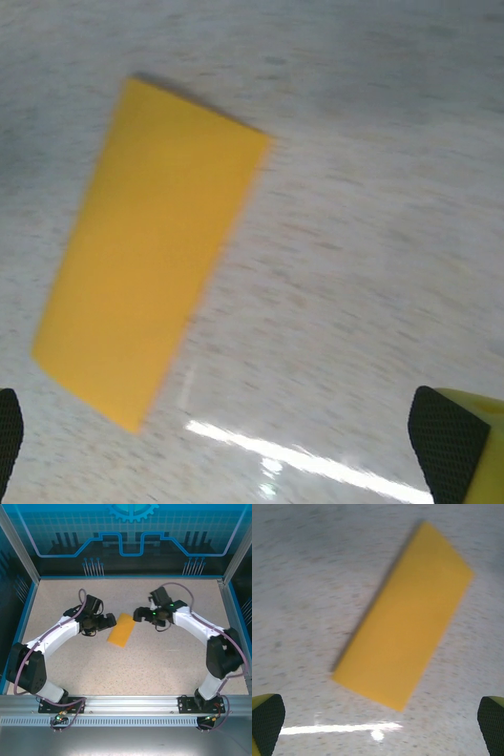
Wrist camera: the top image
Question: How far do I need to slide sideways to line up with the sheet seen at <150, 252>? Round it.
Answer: 4 centimeters to the left

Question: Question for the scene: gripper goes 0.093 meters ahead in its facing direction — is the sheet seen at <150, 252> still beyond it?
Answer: yes

